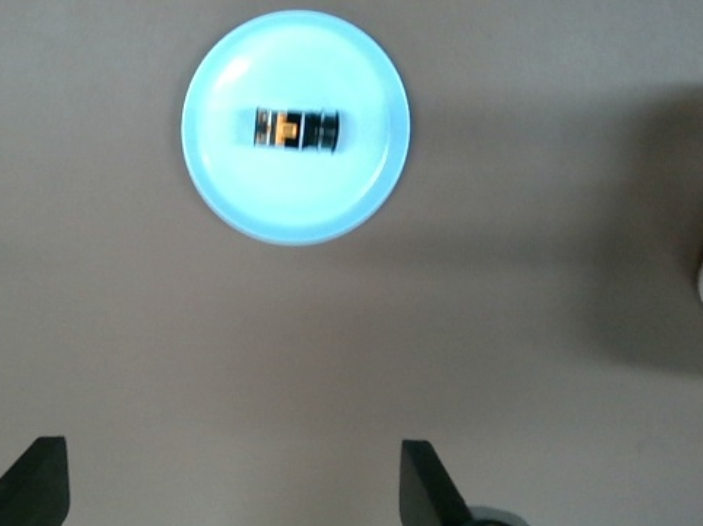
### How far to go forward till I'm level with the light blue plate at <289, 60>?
307 mm

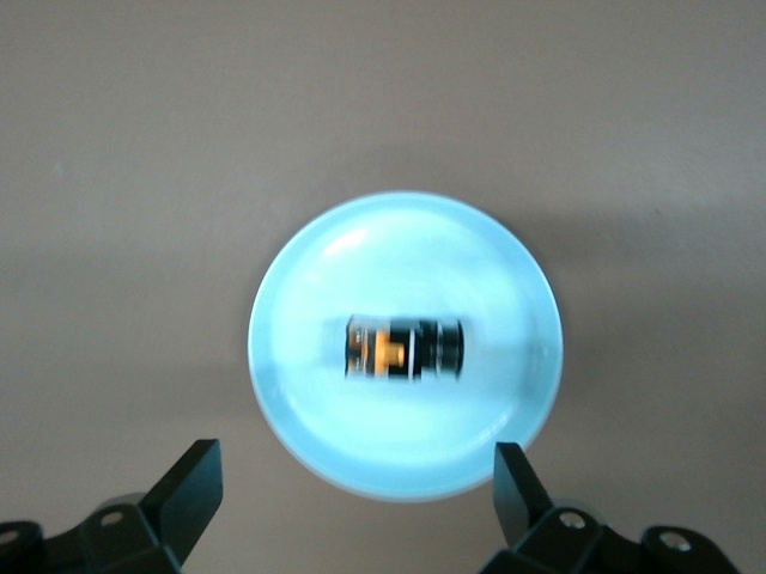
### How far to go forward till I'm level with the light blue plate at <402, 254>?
120 mm

